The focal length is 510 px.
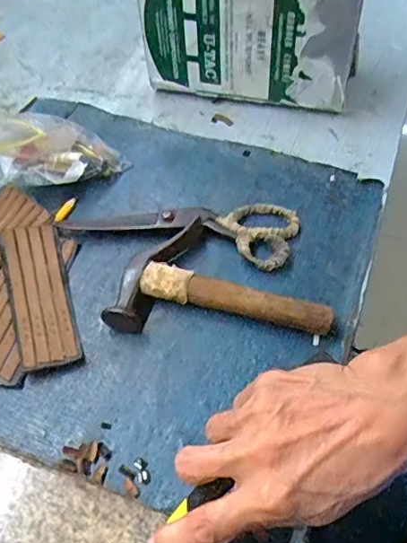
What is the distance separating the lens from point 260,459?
0.871 feet

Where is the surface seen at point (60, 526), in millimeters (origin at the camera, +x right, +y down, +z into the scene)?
(-87, 155, 318)

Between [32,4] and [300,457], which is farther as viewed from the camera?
[32,4]

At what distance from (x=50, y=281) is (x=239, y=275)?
0.534 ft

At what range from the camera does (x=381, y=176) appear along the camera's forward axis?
1.585 ft

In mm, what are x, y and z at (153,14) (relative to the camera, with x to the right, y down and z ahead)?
(-49, -255, 495)

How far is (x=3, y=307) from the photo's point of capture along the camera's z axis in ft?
1.397

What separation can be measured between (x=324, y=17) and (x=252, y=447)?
373mm

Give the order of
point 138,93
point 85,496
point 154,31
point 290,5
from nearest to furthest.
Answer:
point 85,496 → point 290,5 → point 154,31 → point 138,93

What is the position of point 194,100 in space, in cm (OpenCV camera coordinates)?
(-1.0, -19.1, 55.8)

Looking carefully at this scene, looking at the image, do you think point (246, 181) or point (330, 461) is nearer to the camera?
point (330, 461)

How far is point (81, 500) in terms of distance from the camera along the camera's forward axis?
12.83 inches

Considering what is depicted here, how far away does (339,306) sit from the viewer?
16.49 inches

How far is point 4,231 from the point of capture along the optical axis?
45.4 centimetres

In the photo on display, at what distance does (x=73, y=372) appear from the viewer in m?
0.402

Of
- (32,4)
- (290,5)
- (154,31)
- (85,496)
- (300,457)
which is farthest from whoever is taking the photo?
(32,4)

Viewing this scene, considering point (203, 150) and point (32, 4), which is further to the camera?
point (32, 4)

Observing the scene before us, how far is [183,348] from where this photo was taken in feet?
1.338

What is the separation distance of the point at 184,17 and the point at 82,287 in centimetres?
28.0

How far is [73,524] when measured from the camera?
0.319 m

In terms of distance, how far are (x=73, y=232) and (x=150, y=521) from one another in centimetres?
25.5

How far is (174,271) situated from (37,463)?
0.170 metres

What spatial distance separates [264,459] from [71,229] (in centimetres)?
28.8
